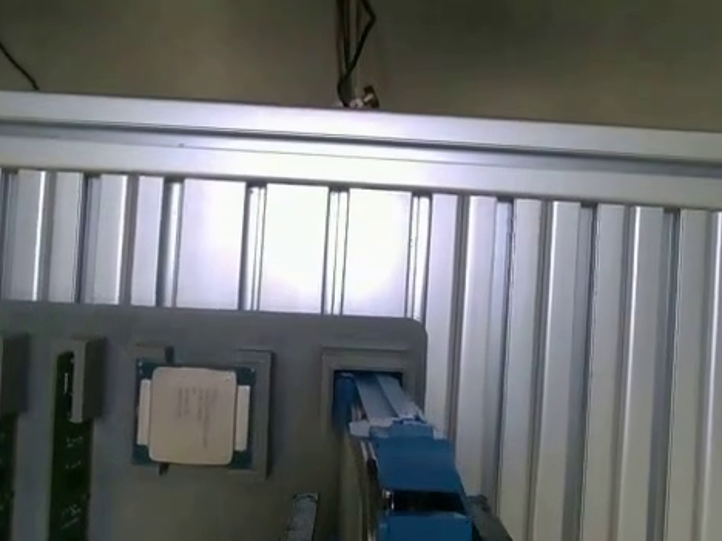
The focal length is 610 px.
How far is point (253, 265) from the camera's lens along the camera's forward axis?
0.29 metres

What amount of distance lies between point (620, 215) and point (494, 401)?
0.11 meters

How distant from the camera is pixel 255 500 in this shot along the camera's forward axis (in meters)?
0.27

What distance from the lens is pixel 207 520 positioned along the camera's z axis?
273mm

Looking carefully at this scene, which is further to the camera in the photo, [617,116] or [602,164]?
[617,116]

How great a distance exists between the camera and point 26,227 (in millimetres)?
283

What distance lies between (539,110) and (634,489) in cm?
98.2

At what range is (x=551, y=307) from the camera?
290 mm

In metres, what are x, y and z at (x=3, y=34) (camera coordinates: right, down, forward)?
(-0.679, -0.449, 1.126)

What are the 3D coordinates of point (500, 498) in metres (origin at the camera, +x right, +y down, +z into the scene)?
(0.065, 0.107, 0.284)

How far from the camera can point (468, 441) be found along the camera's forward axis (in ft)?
0.94

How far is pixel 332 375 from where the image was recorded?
257mm

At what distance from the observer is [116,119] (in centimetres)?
28.5

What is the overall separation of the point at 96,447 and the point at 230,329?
0.08m

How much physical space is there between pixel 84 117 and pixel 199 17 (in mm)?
970

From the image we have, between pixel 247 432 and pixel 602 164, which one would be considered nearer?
pixel 247 432

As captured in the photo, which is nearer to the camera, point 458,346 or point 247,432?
point 247,432

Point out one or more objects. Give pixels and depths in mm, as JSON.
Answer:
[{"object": "disk", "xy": [414, 501], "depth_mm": 119}, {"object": "small square chip", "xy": [193, 415], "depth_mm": 260}, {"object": "grey tray", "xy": [202, 330], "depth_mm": 276}]
